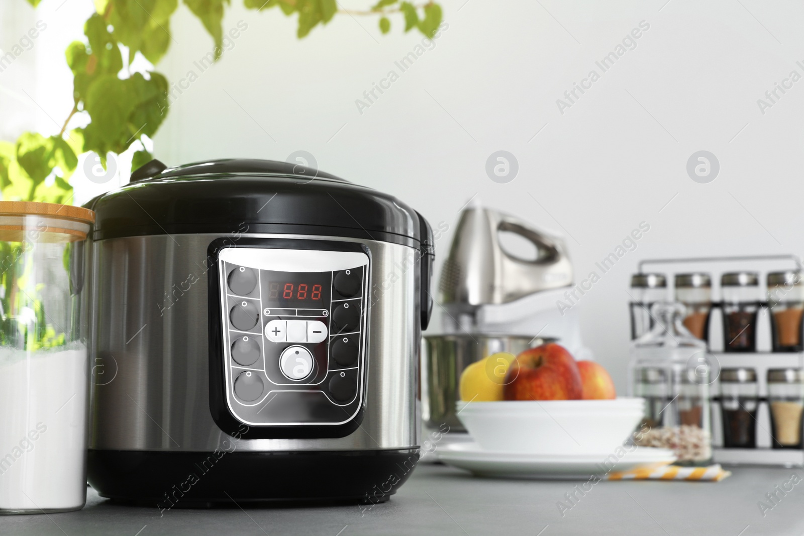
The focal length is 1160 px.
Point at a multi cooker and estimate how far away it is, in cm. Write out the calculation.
Position in the image: (253, 335)
Endpoints: (176, 506), (328, 176)
Size in the image = √((328 - 176)² + (506 - 176)²) = 363 px
True size ≈ 29.0 cm
Depth = focal length × true size / size in the image = 1160 × 29.0 / 363 = 92.7 cm
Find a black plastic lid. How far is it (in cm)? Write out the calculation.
Position in the image: (249, 202)
Endpoints: (88, 202), (418, 214)
Size in the image = √((418 - 88)² + (214 - 202)²) = 330 px
True size ≈ 26.8 cm
Depth = focal length × true size / size in the image = 1160 × 26.8 / 330 = 94.2 cm
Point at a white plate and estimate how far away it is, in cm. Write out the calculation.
Position in the image: (549, 462)
Endpoints: (438, 457), (675, 460)
Size in the image = √((675 - 438)² + (460 - 457)²) = 237 px
True size ≈ 24.1 cm
Depth = focal length × true size / size in the image = 1160 × 24.1 / 237 = 118.0 cm
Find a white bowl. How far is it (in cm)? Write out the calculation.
Position in the image: (553, 425)
Endpoints: (464, 425), (639, 422)
Size in the image = √((639 - 464)² + (425 - 422)²) = 175 px
True size ≈ 18.0 cm
Depth = focal length × true size / size in the image = 1160 × 18.0 / 175 = 119.3 cm
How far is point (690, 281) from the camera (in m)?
1.487
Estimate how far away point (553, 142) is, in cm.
163.6
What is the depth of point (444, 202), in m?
1.638
